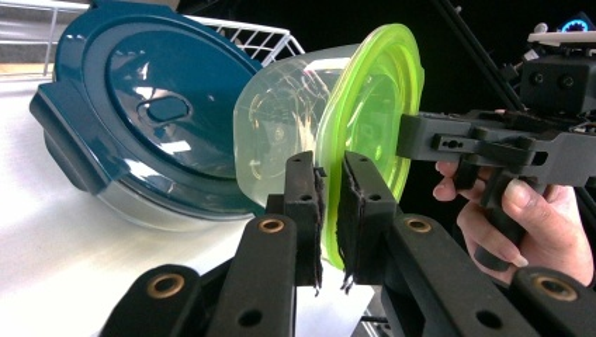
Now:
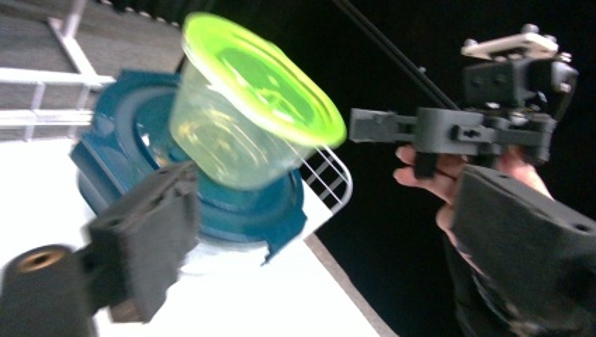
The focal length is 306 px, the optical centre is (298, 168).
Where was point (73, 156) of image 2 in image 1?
[33, 110]
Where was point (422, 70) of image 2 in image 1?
[458, 10]
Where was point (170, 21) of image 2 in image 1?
out of view
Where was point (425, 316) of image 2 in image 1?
hidden
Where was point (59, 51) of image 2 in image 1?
out of view
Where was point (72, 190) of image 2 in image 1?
hidden
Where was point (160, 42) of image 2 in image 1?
out of view
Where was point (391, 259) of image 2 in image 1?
hidden
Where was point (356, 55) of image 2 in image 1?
out of view
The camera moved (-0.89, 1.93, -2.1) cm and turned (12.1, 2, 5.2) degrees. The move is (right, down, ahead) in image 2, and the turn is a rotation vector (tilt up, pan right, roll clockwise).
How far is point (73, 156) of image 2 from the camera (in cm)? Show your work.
In image 1: (33, 110)
Lens distortion: small
Without the rotation = (33, 110) rotated by (-12.1, -2, -5.2) degrees = (15, 200)
Shift in x = 15 - 73 = -58 px
Pixels from centre = 15 - 298 = -283 px
Depth = (focal length * move right - pixels from centre * move ahead) / shift = (306 * (-0.89) - (-283) * (-2.1)) / (-58) = (-272.34 - 594.3) / (-58) = -866.64 / (-58) = 14.9 cm
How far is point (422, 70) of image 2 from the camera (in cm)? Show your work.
In image 1: (458, 10)
Lens distortion: small
Without the rotation = (458, 10) rotated by (-12.1, -2, -5.2) degrees = (422, 75)
Shift in y = 75 - 70 = 5 px, too small to triangulate
Depth ≈ 108.2 cm
